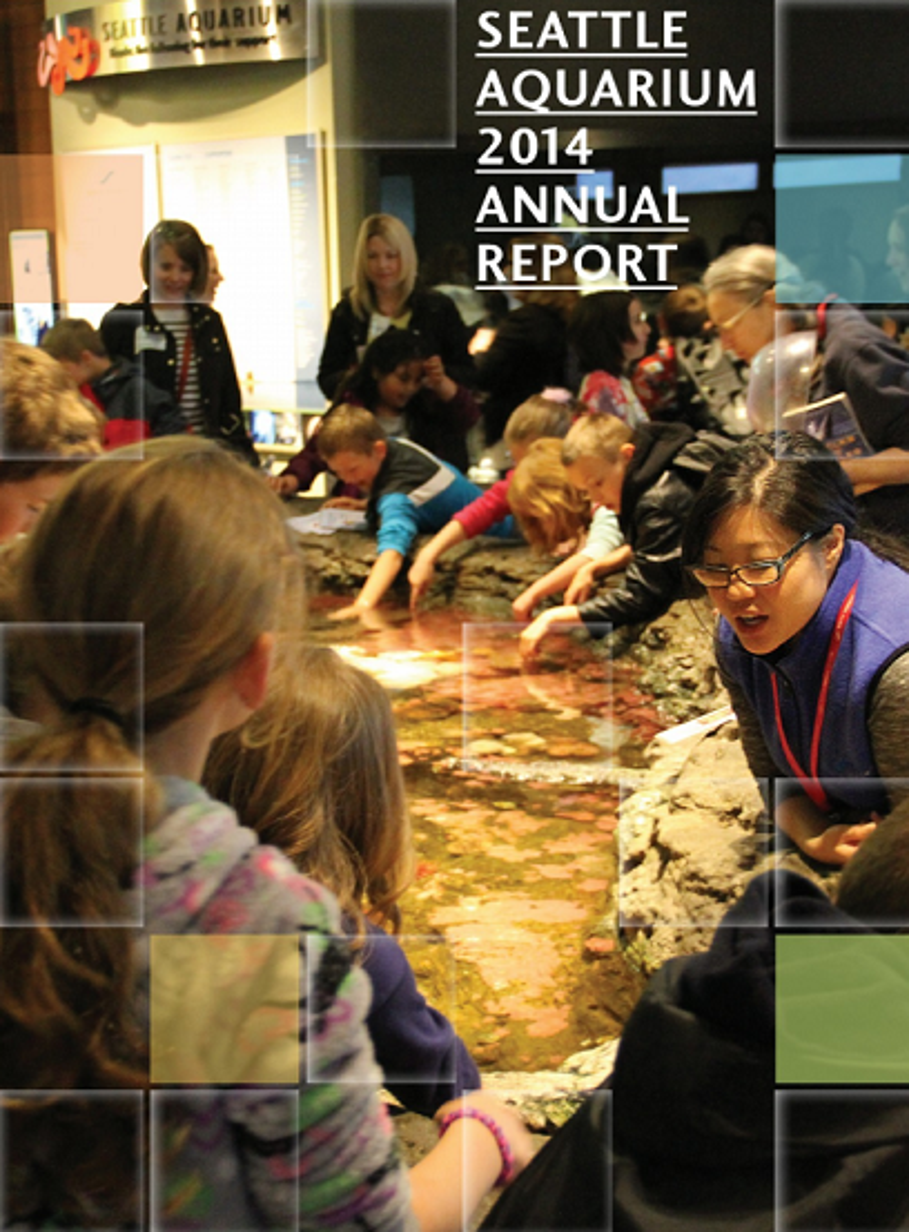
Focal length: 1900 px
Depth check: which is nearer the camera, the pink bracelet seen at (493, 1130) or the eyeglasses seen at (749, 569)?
the pink bracelet
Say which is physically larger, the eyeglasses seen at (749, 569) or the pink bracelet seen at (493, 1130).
the eyeglasses
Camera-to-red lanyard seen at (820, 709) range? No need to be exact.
2.0 meters
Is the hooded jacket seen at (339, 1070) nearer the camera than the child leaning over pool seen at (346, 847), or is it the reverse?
the hooded jacket
